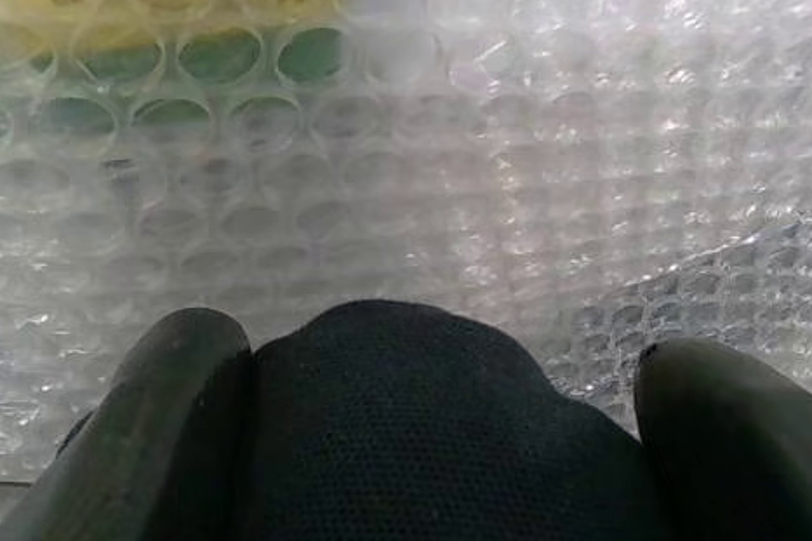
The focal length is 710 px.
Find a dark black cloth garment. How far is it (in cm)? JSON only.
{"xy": [435, 507], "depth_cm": 6.8}
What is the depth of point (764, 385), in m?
0.075
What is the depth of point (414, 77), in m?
0.092
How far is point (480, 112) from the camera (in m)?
0.099
